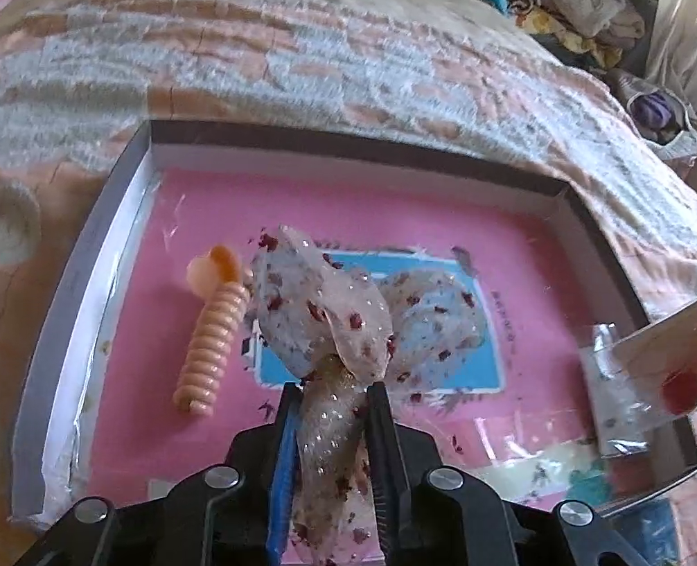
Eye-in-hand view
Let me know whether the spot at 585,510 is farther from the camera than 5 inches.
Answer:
no
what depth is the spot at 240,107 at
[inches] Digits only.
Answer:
12
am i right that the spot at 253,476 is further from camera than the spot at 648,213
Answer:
no
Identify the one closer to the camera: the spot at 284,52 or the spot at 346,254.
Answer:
spot at 346,254
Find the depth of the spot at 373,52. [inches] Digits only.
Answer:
18
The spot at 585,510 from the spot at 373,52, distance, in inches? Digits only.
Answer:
20
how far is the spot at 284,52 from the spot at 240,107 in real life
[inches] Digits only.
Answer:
6
